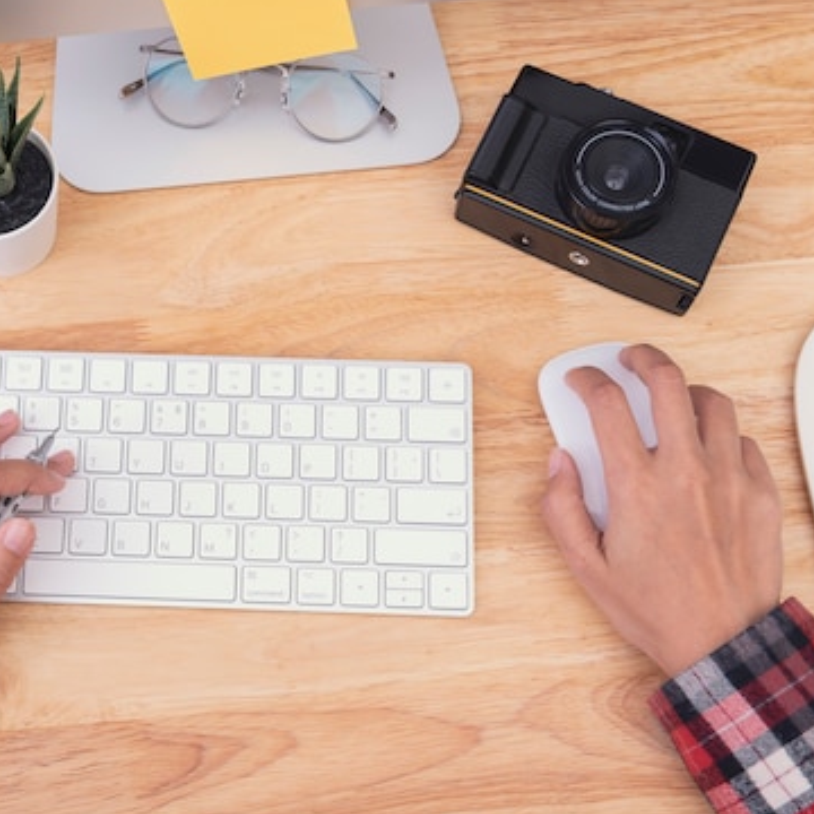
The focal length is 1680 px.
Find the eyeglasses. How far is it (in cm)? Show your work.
Location: (301, 91)
Edge pixels: (125, 84), (383, 100)
Span in the image = √((383 − 125)² + (100 − 84)²) = 258 px
Actual span ≈ 12.4 cm
Depth = focal length × actual span ÷ span in the image = 1680 × 12.4 ÷ 258 = 80.7 cm
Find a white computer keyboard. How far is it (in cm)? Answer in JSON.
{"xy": [215, 473], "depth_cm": 73.7}
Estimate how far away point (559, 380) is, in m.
0.75
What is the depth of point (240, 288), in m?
0.78
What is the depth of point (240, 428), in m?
0.74
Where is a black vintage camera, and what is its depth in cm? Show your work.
Location: (604, 188)
Edge pixels: (480, 143), (724, 231)
Span in the image = √((724 − 480)² + (231 − 143)²) = 259 px
Actual span ≈ 11.5 cm
Depth = focal length × actual span ÷ span in the image = 1680 × 11.5 ÷ 259 = 74.6 cm
